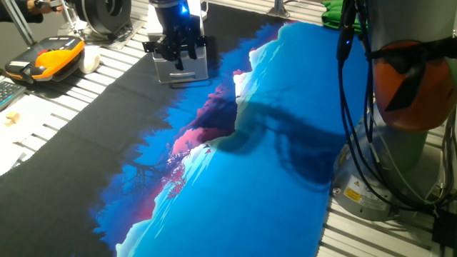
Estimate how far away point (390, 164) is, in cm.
64.8
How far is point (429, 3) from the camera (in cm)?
43.4
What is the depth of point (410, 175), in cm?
65.3
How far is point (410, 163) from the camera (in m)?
0.64
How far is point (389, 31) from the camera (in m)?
0.47
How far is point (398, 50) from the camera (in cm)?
47.3
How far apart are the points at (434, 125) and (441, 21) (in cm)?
14.7
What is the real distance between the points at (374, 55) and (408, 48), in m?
0.06
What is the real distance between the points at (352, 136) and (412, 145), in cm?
18.9
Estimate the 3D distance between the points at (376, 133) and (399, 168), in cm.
8.0
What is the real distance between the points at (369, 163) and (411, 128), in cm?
18.6
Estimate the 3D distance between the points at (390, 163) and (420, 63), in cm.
25.0
